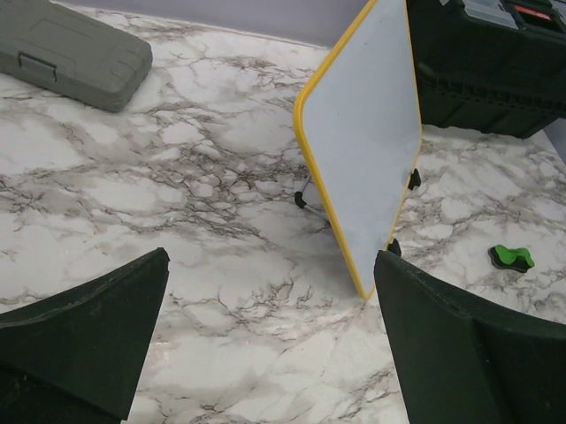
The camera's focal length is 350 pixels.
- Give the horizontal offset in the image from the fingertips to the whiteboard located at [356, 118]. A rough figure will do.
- From here, 8 cm right.
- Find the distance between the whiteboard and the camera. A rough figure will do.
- Somewhere near 36 cm.
